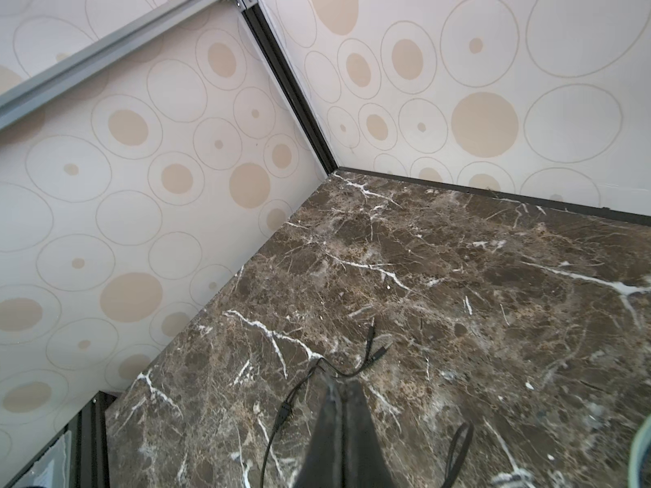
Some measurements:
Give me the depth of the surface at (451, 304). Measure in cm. 36.2 centimeters
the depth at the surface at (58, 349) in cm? 55.6 centimeters
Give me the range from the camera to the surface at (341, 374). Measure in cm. 37.6 centimeters
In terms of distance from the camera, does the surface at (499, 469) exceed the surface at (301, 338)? Nope
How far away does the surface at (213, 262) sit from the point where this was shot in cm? 69.0 centimeters
